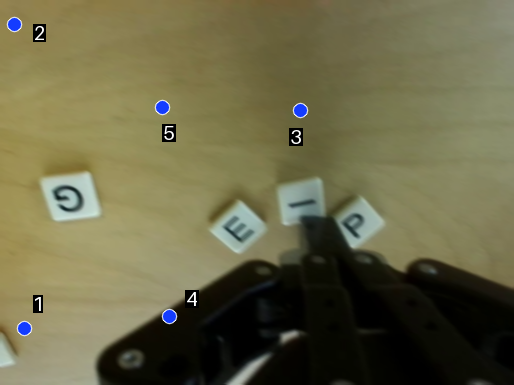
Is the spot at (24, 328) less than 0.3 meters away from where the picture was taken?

yes

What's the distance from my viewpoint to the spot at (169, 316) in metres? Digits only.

0.099

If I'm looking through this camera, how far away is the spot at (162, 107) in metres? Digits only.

0.150

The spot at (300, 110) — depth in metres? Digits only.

0.157

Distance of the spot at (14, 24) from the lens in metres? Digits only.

0.134

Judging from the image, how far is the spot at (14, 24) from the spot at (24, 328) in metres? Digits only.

0.135

